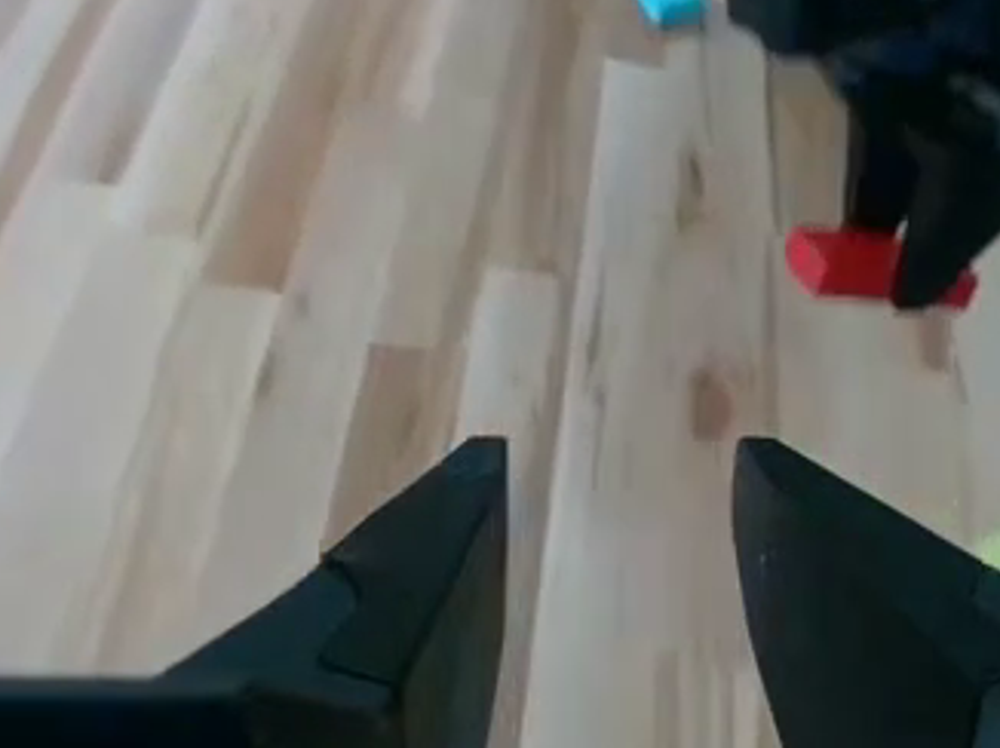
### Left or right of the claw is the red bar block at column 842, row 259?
Right

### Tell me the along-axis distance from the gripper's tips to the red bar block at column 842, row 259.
214 mm

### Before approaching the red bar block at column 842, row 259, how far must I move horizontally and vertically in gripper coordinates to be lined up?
Right 85 mm and down 38 mm

